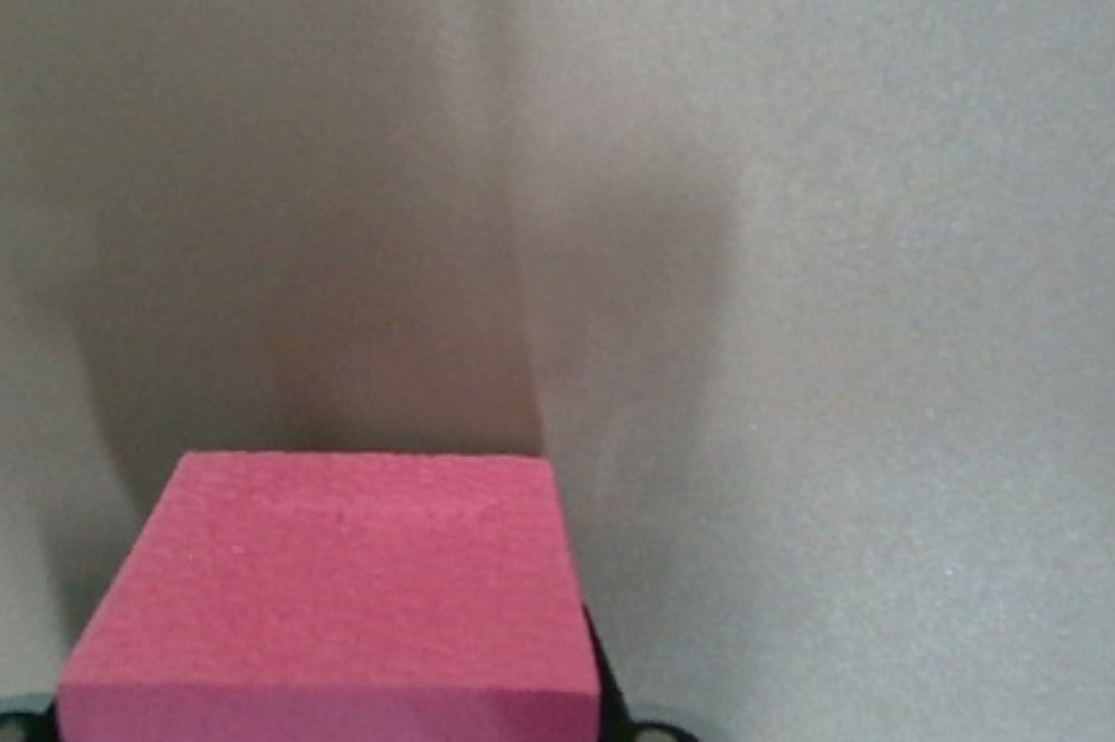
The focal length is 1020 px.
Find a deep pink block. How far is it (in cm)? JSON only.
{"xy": [329, 696], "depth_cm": 10.3}
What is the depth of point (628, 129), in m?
0.144
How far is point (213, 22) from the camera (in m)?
0.148
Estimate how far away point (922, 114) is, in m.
0.136
